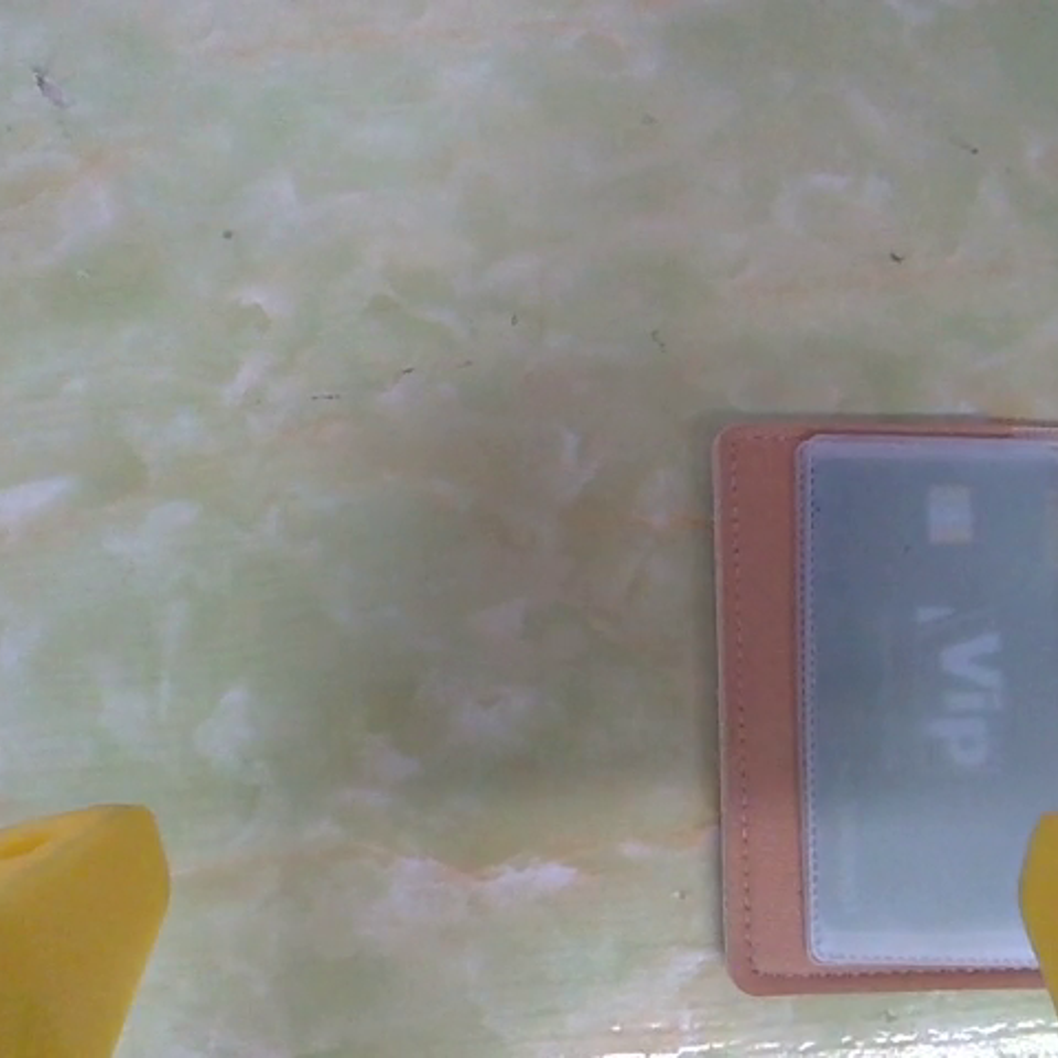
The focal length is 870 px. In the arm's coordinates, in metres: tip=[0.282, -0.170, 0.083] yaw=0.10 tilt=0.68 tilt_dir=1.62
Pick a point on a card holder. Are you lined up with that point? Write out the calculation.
Card holder: pixel (913, 717)
Going straight down, the gripper lands at: (577, 748)
Offset right in the image ≈ 0.065 m
Offset up in the image ≈ 0.007 m
Image right, in the arm's axes = (cos(yaw), sin(yaw)) = (cos(0.10), sin(0.10)) = (0.995, 0.100)
Image up, in the arm's axes = (-sin(yaw), cos(yaw)) = (-0.100, 0.995)
Move = offset right · image right + offset up · image up = 0.065 · (0.995, 0.100) + 0.007 · (-0.100, 0.995) = (0.064, 0.013) m
New position = tip + move = (0.282, -0.170) + (0.064, 0.013) = (0.346, -0.157) m
Length of the move = √(0.064² + 0.013²) = 0.065 m
Lined up (within 0.02 m)? 0.065 ≥ 0.02, so no
